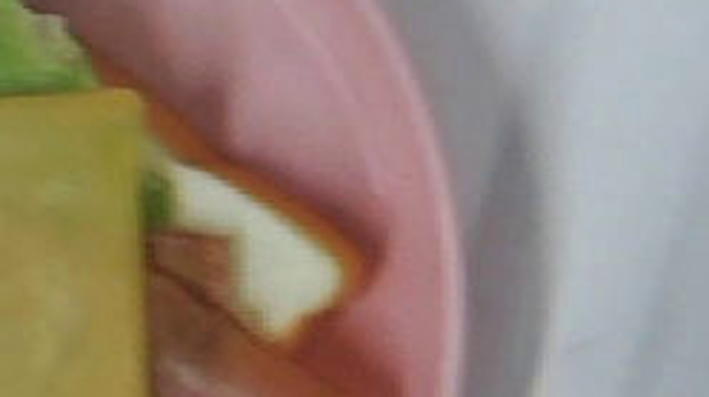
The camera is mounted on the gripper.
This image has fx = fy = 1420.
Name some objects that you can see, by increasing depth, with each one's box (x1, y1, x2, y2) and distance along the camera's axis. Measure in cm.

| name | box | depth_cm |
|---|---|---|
| bacon slice | [146, 228, 240, 308] | 25.5 |
| green lettuce leaf | [140, 146, 177, 231] | 25.8 |

